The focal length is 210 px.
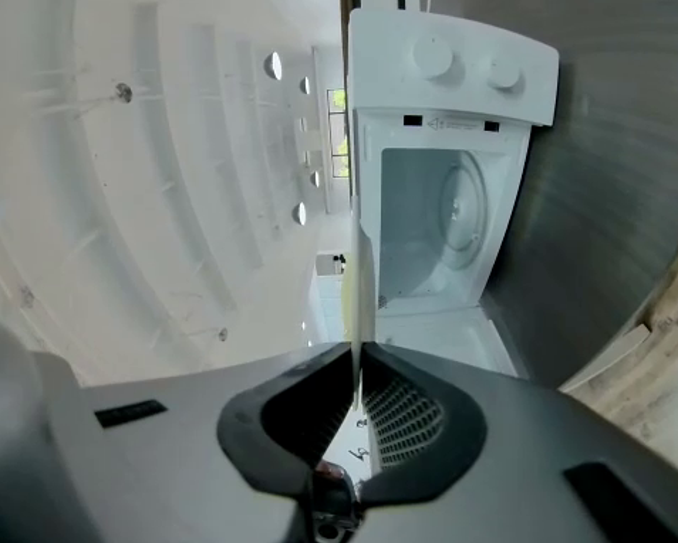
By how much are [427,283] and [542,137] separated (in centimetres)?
34.6

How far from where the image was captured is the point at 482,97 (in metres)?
0.153

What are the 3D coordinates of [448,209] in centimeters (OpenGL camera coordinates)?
(24.0, 13.2, -42.2)

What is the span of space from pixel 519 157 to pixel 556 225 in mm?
109

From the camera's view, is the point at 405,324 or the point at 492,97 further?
the point at 405,324

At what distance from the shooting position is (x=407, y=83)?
0.504 ft

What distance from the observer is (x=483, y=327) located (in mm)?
347

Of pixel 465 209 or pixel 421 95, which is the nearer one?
pixel 421 95

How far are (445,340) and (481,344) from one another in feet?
0.218

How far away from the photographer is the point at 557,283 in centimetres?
21.2

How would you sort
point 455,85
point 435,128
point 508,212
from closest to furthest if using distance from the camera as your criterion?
point 455,85
point 435,128
point 508,212

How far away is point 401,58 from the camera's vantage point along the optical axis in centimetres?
13.7

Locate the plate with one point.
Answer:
(356,292)

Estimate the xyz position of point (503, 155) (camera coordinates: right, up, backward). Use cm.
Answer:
(23.0, 15.7, -22.2)

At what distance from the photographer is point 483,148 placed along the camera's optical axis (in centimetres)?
21.2

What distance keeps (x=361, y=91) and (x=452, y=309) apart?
1.286ft

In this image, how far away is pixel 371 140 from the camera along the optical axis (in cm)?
21.5

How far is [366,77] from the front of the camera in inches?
6.04
